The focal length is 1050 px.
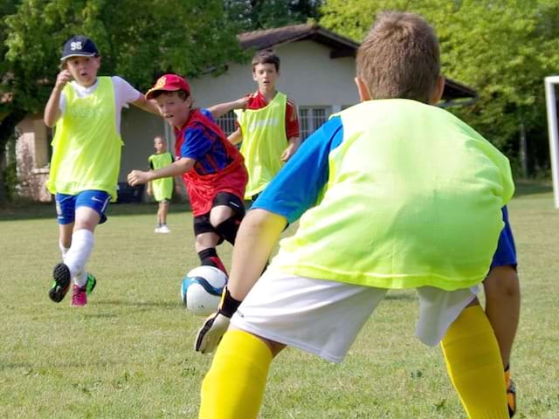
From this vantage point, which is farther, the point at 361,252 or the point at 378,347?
the point at 378,347

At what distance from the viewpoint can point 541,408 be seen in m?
4.88

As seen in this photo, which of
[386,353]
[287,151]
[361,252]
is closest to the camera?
[361,252]

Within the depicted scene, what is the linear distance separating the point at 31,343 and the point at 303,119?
1240 inches

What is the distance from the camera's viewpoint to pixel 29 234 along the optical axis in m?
20.2

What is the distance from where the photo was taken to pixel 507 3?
4250cm

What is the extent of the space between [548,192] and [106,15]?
15028mm

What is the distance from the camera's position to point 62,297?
792 cm

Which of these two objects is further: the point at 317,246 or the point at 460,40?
the point at 460,40

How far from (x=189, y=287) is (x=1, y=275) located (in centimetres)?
673

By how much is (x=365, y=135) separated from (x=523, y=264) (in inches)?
348

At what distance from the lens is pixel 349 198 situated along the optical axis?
310 cm

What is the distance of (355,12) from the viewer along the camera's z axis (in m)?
46.6

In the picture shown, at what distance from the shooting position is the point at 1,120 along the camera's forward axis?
32.0 m

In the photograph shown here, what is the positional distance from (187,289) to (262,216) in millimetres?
2446

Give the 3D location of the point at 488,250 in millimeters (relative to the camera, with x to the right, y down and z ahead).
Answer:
(640, 124, 3203)

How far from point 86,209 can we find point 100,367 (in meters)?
2.70

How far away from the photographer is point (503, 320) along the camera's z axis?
3.90 metres

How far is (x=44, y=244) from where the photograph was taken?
55.6 feet

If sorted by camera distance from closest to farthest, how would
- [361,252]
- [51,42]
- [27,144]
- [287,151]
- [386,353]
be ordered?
1. [361,252]
2. [386,353]
3. [287,151]
4. [51,42]
5. [27,144]

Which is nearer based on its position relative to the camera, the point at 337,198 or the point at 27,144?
the point at 337,198

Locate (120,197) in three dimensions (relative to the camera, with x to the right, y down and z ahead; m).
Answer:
(-5.38, -0.40, 35.53)

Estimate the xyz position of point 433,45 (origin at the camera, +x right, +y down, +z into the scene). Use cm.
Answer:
(48, -51, 325)
